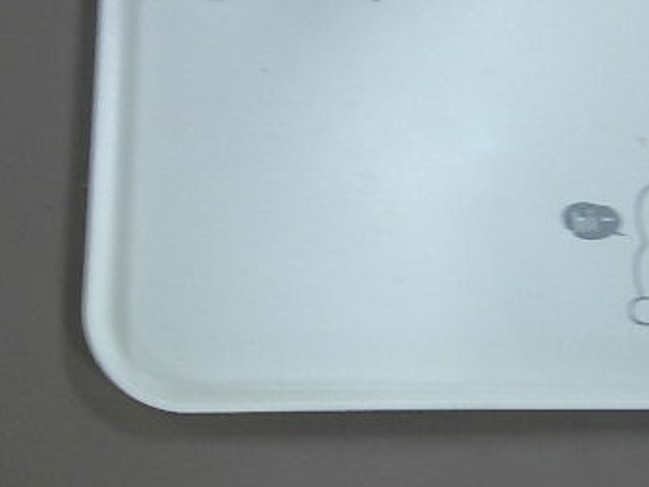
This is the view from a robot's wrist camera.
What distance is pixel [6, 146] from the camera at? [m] 0.302 metres
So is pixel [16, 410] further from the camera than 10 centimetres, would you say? Yes
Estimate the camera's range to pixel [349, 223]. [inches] 13.1 inches
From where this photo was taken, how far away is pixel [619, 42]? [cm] 40.0 centimetres
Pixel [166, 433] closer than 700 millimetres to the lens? Yes
